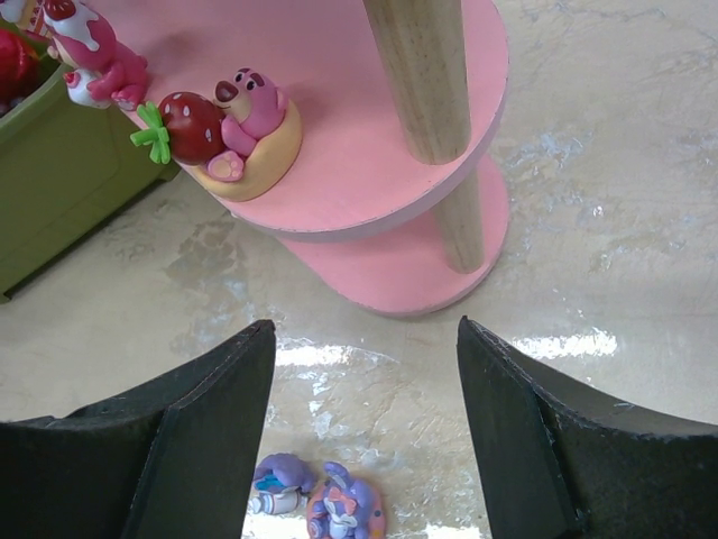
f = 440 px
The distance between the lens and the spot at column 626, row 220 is 35.8 cm.
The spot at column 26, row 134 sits 36.5 cm from the camera.
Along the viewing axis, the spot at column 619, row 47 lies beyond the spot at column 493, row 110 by 20.6 cm.
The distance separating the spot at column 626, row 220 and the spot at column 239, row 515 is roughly 36.3 cm.
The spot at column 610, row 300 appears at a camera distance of 34.3 cm.
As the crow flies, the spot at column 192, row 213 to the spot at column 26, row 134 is 15.9 cm.
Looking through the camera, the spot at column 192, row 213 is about 48.4 cm away.
